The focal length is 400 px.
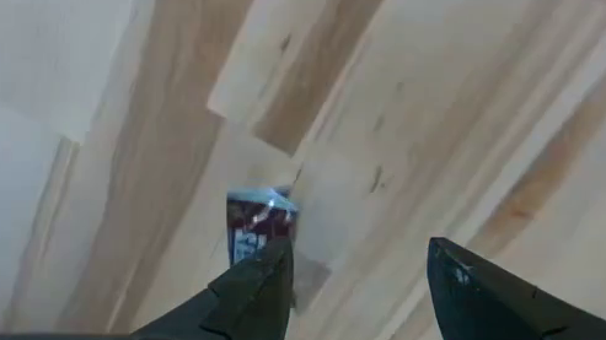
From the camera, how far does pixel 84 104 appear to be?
19.3cm

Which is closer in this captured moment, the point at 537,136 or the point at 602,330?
the point at 602,330

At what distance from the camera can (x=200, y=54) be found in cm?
17.7

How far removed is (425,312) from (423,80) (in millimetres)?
113

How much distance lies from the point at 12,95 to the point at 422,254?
210 millimetres

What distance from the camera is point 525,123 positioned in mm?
159

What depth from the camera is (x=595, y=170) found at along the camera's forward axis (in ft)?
0.520

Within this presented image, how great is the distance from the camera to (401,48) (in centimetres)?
16.1

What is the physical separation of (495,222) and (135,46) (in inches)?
6.99

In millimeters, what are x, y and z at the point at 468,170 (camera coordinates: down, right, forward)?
(0, 73, 170)

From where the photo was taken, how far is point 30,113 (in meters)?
0.200

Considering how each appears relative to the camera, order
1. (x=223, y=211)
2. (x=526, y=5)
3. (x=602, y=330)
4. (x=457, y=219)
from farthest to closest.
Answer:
(x=223, y=211), (x=457, y=219), (x=526, y=5), (x=602, y=330)

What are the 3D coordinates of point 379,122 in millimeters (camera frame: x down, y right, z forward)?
(-21, 33, 171)

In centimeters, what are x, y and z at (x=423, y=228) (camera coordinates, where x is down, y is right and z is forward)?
(2.8, 5.6, 18.2)

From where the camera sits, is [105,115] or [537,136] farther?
[105,115]

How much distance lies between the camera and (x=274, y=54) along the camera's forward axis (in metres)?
0.171

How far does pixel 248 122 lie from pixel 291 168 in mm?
28

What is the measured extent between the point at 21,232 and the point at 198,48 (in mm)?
146

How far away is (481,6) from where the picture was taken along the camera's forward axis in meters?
0.152

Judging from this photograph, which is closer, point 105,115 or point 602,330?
point 602,330

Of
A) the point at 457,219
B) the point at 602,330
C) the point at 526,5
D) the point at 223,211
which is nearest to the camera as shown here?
the point at 602,330

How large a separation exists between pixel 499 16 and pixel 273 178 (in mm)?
116

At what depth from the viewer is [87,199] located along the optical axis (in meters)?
0.208
